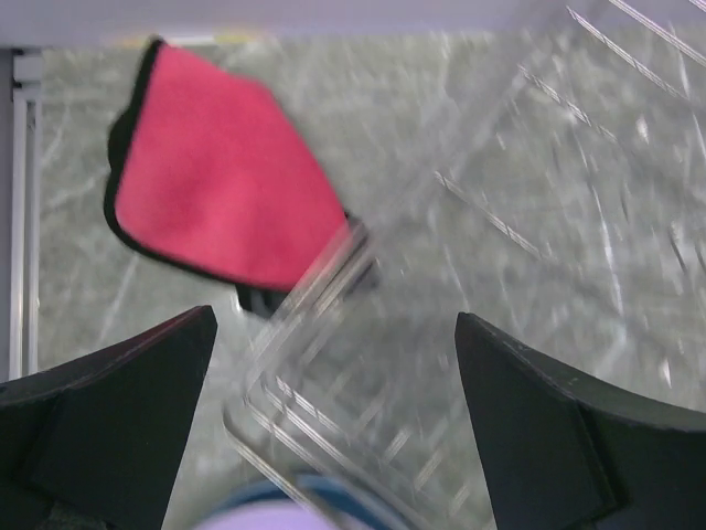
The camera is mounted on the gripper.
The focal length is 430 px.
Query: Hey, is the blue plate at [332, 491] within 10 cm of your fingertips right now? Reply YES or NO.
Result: NO.
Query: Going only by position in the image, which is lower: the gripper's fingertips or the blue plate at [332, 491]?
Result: The blue plate at [332, 491].
